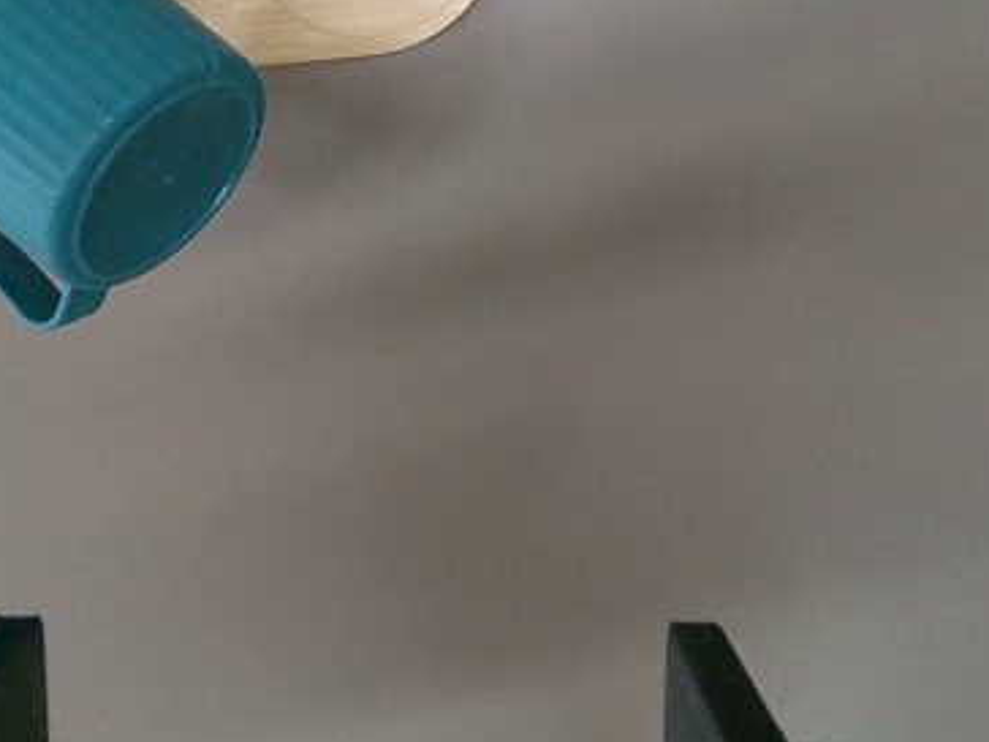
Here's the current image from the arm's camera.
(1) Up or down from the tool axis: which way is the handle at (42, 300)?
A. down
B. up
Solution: B.
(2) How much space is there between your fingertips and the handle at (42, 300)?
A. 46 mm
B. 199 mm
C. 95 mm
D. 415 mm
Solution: B.
